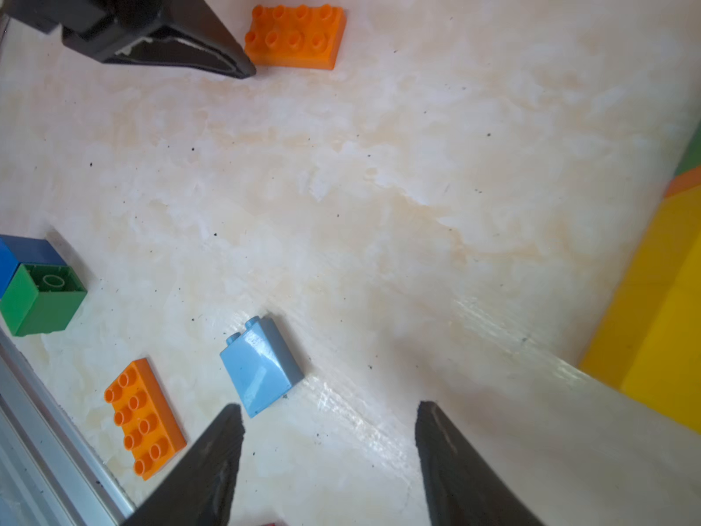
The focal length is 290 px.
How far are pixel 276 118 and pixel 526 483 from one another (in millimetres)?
228

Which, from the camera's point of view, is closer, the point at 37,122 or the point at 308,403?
the point at 308,403

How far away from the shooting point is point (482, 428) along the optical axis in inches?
5.84

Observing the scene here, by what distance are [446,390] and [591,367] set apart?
59 millimetres

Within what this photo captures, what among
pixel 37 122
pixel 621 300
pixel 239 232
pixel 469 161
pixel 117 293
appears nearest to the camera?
pixel 621 300

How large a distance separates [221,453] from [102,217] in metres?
0.237

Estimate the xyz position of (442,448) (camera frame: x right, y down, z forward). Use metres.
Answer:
(0.025, 0.048, 0.085)

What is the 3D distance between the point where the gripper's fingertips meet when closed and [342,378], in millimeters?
71

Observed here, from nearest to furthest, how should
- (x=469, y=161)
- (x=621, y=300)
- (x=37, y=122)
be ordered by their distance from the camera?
(x=621, y=300)
(x=469, y=161)
(x=37, y=122)

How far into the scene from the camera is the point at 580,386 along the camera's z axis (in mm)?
141

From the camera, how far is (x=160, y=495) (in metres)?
0.061

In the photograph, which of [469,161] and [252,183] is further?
[252,183]

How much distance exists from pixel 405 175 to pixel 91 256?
252 millimetres

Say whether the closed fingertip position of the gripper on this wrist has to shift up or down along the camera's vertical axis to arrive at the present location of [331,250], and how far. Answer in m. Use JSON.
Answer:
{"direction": "up", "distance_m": 0.055}

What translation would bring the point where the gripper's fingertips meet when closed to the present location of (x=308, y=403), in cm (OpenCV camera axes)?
(-1.7, 2.7, 7.4)

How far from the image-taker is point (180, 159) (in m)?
0.208

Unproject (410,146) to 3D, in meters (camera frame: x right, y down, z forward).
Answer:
(0.033, -0.061, 0.167)

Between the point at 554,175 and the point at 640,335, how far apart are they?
7.2cm

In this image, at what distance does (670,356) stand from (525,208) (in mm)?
72

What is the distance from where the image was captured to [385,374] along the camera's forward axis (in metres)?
0.161

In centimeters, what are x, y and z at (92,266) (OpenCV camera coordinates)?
(-21.1, 0.3, 22.2)

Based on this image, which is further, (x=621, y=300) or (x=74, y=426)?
(x=74, y=426)

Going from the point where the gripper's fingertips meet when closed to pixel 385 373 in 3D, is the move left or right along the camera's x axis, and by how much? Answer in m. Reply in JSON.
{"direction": "right", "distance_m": 0.025}

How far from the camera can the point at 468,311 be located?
0.504ft

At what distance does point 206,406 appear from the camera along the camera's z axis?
186 mm

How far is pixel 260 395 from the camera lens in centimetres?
16.1

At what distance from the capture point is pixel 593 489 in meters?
0.137
